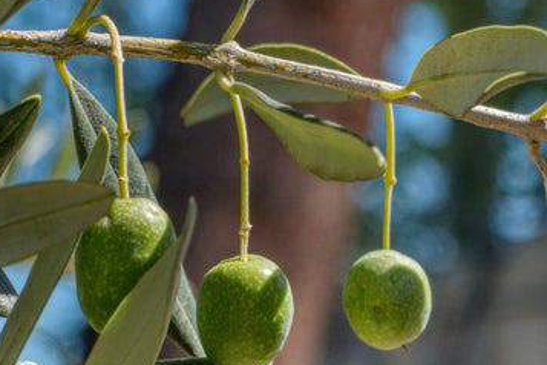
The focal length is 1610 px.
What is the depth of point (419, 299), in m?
0.292
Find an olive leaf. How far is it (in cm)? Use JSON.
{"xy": [268, 85], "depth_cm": 32.8}
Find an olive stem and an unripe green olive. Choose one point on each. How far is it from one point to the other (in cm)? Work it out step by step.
Olive stem: at (242, 164), depth ~ 29.5 cm
Unripe green olive: at (118, 255), depth ~ 25.5 cm
Difference across the image ~ 2.7 cm
Depth difference = 29.5 - 25.5 = 4.0 cm
Straight-line distance = sqrt(difference across the image**2 + depth difference**2) = sqrt(2.7**2 + 4.0**2) = 4.8 cm
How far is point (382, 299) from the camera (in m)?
0.288
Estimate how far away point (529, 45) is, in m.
0.260
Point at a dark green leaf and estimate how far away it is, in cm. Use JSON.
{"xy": [19, 327], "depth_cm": 24.2}
